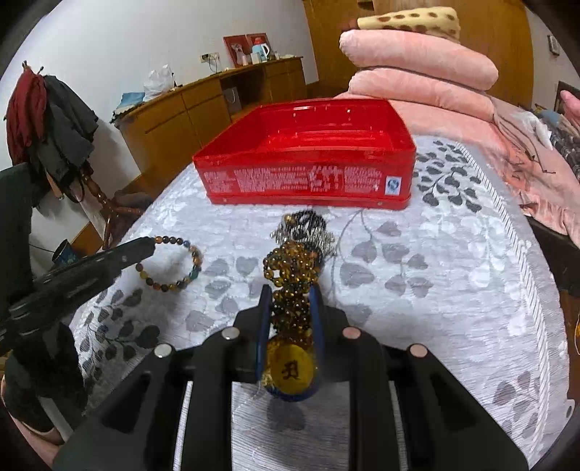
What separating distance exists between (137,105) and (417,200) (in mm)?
1681

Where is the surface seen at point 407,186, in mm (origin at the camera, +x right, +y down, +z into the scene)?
(113, -50, 192)

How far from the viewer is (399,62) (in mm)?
565

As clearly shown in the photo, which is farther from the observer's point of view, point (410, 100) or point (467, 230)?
point (410, 100)

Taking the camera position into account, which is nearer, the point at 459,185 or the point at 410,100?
the point at 459,185

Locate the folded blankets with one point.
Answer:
[417,62]

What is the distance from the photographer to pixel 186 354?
6.6cm

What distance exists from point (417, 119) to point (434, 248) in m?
0.624

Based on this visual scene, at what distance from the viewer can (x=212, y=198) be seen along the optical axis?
27.1 cm

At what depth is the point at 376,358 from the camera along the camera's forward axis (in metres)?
0.061

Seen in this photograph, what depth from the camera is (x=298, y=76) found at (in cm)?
218.0

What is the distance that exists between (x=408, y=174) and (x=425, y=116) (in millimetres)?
623

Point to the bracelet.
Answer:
(181, 261)

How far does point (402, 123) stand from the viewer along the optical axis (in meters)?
0.216

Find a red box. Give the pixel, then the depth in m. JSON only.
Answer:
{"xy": [308, 159], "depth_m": 0.199}

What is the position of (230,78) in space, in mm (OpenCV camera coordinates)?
(-560, -1476, 1626)

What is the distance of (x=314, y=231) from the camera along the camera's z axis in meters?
0.202

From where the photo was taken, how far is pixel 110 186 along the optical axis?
1.335m

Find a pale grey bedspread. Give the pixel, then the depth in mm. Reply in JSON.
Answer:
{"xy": [435, 272], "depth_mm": 155}

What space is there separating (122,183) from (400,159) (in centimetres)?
199.2

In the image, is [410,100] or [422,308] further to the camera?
[410,100]
